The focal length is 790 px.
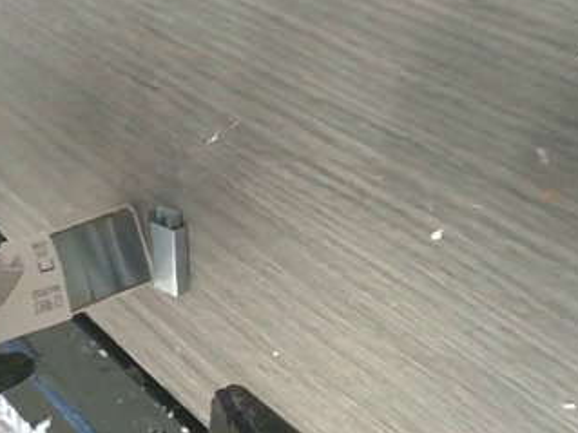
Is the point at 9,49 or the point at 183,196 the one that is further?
the point at 9,49

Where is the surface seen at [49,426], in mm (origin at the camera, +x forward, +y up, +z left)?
(395, -112, 126)

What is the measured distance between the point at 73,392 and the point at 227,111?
0.193m

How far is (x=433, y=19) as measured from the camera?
190 millimetres

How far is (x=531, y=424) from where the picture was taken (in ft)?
0.671

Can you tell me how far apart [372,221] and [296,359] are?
6.0cm

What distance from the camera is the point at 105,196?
29.8cm

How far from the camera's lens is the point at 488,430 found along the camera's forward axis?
0.701 ft

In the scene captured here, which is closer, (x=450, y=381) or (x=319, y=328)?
(x=450, y=381)

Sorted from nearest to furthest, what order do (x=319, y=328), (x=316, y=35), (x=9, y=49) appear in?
(x=316, y=35)
(x=319, y=328)
(x=9, y=49)

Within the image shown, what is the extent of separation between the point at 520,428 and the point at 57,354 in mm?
234

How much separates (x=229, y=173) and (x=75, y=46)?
0.270ft

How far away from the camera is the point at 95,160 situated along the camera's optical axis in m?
0.295

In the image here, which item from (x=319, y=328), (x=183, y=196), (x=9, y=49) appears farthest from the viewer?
(x=9, y=49)

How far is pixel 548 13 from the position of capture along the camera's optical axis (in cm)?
17.3

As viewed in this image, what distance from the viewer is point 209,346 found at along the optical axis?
0.283 meters

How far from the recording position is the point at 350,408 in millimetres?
244

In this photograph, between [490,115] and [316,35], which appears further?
[316,35]

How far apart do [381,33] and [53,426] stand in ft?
0.927

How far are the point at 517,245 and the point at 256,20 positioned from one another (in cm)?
9.0

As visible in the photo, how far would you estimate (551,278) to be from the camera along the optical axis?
190 millimetres

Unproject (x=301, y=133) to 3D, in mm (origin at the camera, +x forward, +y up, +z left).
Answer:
(224, 22, -2)

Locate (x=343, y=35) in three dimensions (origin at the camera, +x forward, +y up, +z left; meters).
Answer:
(0.206, 0.044, -0.012)
